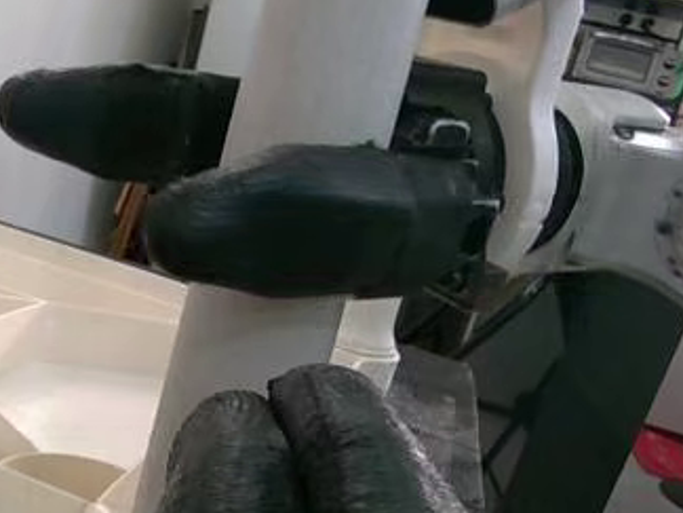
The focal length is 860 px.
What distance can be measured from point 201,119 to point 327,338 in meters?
0.07

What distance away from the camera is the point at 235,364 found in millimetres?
168

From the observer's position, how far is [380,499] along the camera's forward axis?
2.59 inches

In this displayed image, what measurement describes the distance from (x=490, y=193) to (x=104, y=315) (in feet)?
0.90

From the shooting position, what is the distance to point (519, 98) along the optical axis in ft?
0.76

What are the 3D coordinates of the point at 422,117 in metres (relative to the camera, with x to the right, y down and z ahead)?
(0.019, -0.033, 0.216)

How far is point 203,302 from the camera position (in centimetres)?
16.5

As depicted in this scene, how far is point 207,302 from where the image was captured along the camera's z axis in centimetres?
16.5

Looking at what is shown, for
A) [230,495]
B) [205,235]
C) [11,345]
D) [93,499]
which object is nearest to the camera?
[230,495]

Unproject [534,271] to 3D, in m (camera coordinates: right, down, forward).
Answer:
(0.057, 0.005, 0.269)

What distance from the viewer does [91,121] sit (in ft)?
0.68

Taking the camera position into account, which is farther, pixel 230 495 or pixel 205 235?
pixel 205 235

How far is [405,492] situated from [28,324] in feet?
1.26

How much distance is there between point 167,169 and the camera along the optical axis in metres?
0.22

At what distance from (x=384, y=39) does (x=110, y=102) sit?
0.232 ft

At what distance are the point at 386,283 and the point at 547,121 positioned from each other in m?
0.07

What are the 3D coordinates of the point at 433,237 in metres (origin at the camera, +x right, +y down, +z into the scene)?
(0.019, -0.004, 0.184)

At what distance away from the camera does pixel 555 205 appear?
26.8cm

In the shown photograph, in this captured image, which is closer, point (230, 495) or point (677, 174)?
point (230, 495)

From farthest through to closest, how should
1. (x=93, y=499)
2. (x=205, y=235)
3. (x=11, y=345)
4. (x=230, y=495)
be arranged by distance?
(x=11, y=345)
(x=93, y=499)
(x=205, y=235)
(x=230, y=495)

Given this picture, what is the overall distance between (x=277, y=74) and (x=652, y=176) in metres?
0.14

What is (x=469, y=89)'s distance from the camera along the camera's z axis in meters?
0.23
